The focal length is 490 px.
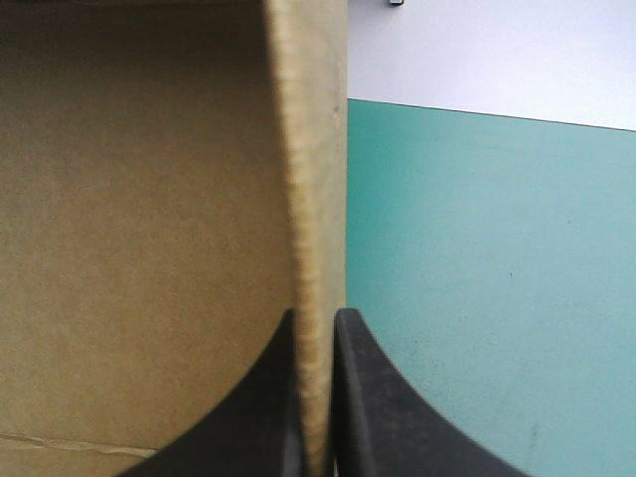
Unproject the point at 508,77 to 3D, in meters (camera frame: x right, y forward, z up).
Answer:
(0.242, 0.625, 0.175)

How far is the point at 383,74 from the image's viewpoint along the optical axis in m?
0.68

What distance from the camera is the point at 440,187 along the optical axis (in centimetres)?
56.5

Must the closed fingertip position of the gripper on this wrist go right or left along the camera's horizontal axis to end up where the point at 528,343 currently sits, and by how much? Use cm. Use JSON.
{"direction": "right", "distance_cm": 19.2}

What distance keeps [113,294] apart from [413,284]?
0.35m

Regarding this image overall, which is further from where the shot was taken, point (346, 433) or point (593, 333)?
point (593, 333)

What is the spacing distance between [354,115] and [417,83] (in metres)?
0.09

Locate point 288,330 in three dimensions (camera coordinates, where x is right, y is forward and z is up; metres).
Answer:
(-0.006, 0.103, -0.024)

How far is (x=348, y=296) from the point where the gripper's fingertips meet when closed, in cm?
39.2

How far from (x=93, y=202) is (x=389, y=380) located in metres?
0.16

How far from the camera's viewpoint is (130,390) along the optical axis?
0.679ft

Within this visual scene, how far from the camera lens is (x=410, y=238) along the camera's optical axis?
1.760 ft

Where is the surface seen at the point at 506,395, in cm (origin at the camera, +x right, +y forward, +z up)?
(16.5, 43.3, -15.7)

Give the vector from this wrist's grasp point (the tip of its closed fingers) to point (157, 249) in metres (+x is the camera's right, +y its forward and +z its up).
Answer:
(-0.066, 0.076, 0.018)

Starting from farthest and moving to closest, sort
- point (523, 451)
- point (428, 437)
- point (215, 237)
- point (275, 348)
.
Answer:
point (523, 451) > point (215, 237) > point (275, 348) > point (428, 437)

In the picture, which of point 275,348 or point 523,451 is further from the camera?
point 523,451

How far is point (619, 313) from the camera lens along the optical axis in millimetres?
452

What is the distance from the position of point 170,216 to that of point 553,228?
17.19 inches

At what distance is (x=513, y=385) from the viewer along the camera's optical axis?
436 millimetres

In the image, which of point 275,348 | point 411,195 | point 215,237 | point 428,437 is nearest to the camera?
point 428,437

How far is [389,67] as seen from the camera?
26.74 inches

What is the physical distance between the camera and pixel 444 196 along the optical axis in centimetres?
55.7

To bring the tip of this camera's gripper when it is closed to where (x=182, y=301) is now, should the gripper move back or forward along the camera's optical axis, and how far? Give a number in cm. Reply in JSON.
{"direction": "forward", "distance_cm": 7.6}

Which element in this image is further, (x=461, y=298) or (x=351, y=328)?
(x=461, y=298)

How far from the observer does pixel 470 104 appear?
0.62 m

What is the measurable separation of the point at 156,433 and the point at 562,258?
0.42 metres
